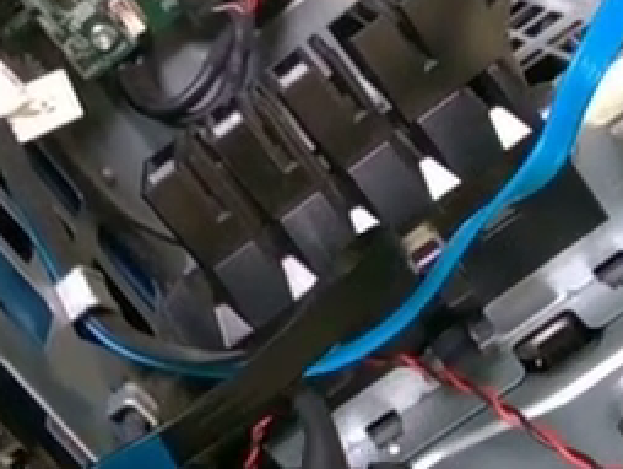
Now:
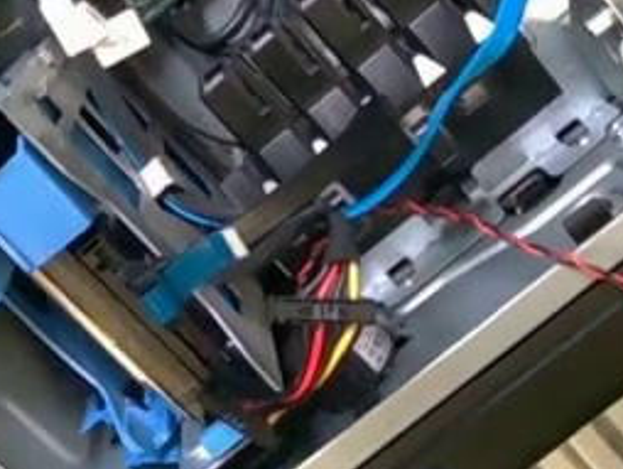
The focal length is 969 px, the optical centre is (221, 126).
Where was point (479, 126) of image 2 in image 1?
[499, 254]
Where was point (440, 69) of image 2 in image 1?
[454, 180]
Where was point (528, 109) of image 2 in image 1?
[562, 237]
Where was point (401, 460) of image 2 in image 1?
out of view
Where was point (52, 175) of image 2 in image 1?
out of view
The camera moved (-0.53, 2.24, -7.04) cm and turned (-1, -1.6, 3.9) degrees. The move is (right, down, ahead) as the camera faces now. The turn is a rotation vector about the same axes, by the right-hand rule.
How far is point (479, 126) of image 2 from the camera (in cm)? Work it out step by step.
In image 1: (499, 254)
Lens distortion: small
Without the rotation = (499, 254) rotated by (1, 1.6, -3.9) degrees = (535, 218)
Disparity in y = 218 - 126 = 92 px
Pixels from centre = 218 - 126 = 92 px
Depth = (focal length * move down - pixels from centre * move ahead) / disparity = (969 * 2.24 - 92 * (-7.04)) / 92 = (2170.56 - (-647.68)) / 92 = 2818.24 / 92 = 30.6 cm
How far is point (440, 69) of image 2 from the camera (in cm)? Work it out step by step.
In image 1: (454, 180)
Lens distortion: small
Without the rotation = (454, 180) rotated by (1, 1.6, -3.9) degrees = (485, 146)
Disparity in y = 146 - 69 = 77 px
Pixels from centre = 146 - 126 = 20 px
Depth = (focal length * move down - pixels from centre * move ahead) / disparity = (969 * 2.24 - 20 * (-7.04)) / 77 = (2170.56 - (-140.8)) / 77 = 2311.36 / 77 = 30.0 cm
